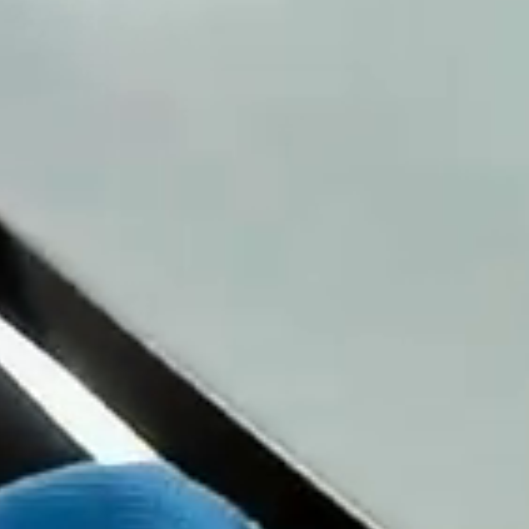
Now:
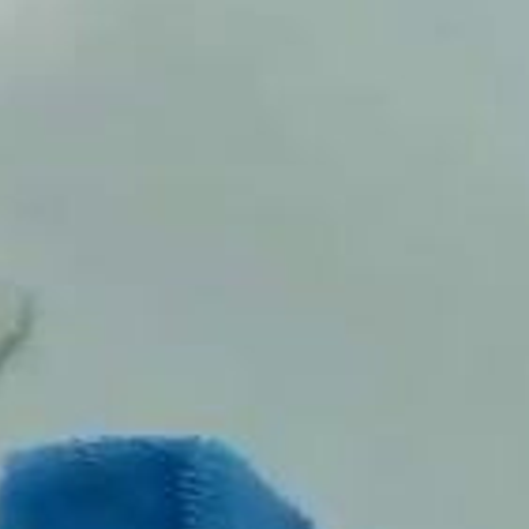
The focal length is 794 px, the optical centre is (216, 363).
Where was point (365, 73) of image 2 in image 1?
out of view
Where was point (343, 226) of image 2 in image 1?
out of view
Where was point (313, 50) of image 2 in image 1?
out of view
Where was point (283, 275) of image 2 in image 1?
out of view
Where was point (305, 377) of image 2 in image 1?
out of view
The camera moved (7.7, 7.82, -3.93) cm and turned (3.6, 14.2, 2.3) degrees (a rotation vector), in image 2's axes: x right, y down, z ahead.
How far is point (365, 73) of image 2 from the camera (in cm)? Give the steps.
In image 1: out of view, so can't triangulate
Depth ≈ 22.4 cm
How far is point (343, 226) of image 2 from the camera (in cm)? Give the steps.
In image 1: out of view, so can't triangulate
Depth ≈ 18.8 cm
